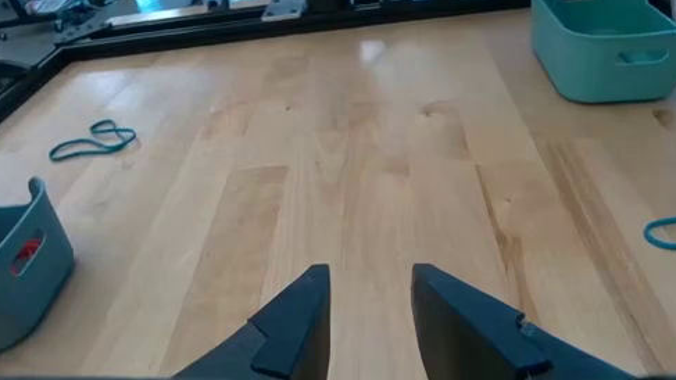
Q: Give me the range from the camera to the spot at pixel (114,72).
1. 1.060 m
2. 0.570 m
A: 2
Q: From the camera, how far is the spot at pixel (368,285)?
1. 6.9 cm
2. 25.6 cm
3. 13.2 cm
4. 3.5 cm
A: 2
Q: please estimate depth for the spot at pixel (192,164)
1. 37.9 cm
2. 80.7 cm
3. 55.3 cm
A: 1
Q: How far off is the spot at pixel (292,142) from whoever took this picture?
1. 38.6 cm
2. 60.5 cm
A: 1
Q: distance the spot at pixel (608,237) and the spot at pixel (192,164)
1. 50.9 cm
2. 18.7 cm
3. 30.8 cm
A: 3
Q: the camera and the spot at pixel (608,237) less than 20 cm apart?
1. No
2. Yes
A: 1
